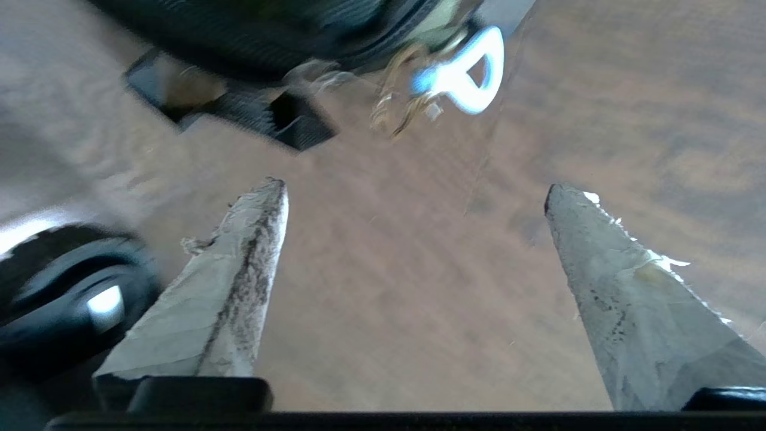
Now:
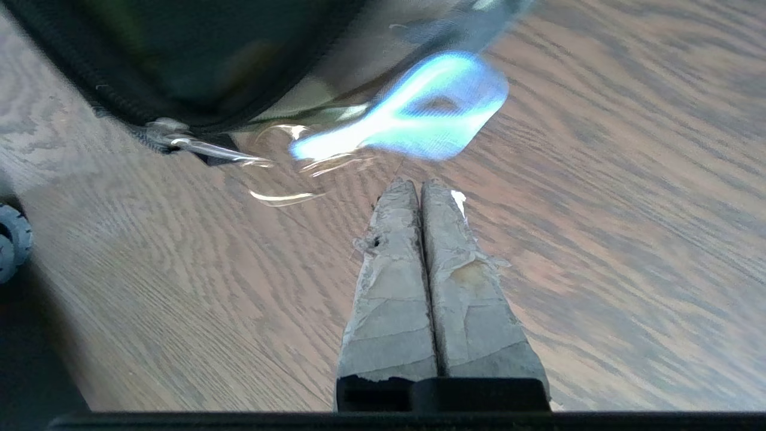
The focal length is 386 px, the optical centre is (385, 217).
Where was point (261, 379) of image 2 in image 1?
[394, 356]
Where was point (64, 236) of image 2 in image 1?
[181, 257]
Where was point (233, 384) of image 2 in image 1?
[366, 365]
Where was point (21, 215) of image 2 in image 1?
[143, 246]
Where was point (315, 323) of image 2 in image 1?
[440, 289]
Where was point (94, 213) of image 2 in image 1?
[201, 229]
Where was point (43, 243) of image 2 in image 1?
[166, 268]
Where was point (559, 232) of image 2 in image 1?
[729, 119]
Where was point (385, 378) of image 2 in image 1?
on the gripper
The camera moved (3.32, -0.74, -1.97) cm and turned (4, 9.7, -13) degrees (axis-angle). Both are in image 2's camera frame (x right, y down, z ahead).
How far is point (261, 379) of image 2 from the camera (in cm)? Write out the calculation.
Match in image 1: (394, 356)
Lens distortion: small
Corrected for the turn = (394, 356) rotated by (-4, -9.7, 13) degrees = (292, 381)
Parallax in x = 292 - 261 = 31 px
Pixels from centre = 292 - 385 = -93 px
Depth = (focal length · move right - pixels from centre · move ahead) / parallax = (386 · 3.32 - (-93) · (-1.97)) / 31 = (1281.52 - 183.21) / 31 = 1098.31 / 31 = 35.4 cm
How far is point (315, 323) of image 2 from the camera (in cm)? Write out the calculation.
Match in image 1: (440, 289)
Lens distortion: small
Corrected for the turn = (440, 289) rotated by (-4, -9.7, 13) degrees = (354, 320)
Parallax in x = 354 - 315 = 39 px
Pixels from centre = 354 - 385 = -31 px
Depth = (focal length · move right - pixels from centre · move ahead) / parallax = (386 · 3.32 - (-31) · (-1.97)) / 39 = (1281.52 - 61.07) / 39 = 1220.45 / 39 = 31.3 cm
